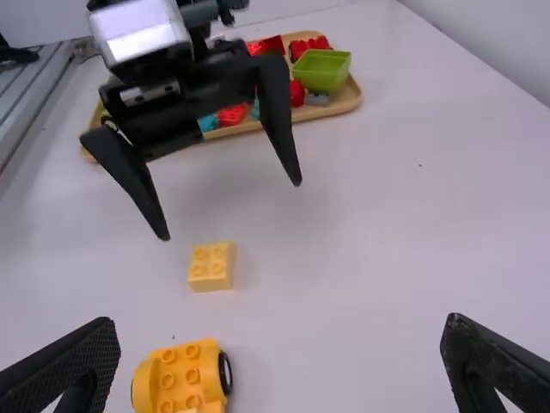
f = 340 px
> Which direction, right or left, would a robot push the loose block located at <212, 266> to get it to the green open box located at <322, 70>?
right
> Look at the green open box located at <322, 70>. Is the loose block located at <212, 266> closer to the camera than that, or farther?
closer
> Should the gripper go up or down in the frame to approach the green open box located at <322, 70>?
up
